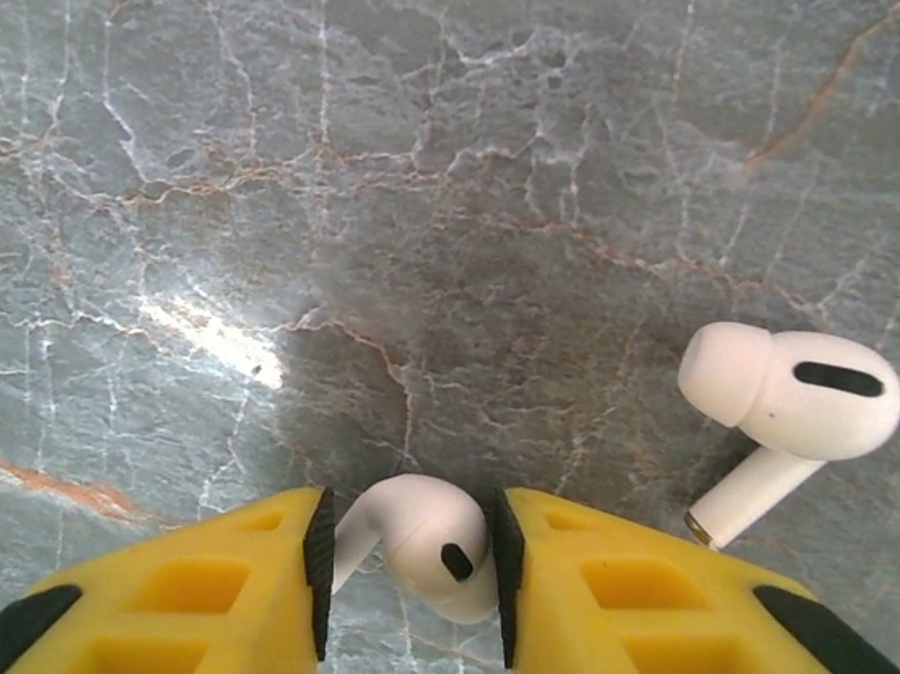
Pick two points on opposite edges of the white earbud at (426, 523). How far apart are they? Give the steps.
Actual size: about 1.6 cm
Edge pixels: (410, 592), (437, 479)
Size in pixels = sqrt((437 - 410)^2 + (592 - 479)^2) = 116 px
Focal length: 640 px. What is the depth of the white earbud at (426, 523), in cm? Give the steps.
Depth = focal length * actual size / size in pixels = 640 * 1.6 / 116 = 8.8 cm
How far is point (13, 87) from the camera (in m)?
0.090
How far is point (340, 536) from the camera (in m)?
0.095
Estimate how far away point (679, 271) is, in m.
0.082
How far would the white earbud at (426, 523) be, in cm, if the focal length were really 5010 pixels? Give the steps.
Depth = focal length * actual size / size in pixels = 5010 * 1.6 / 116 = 69.1 cm
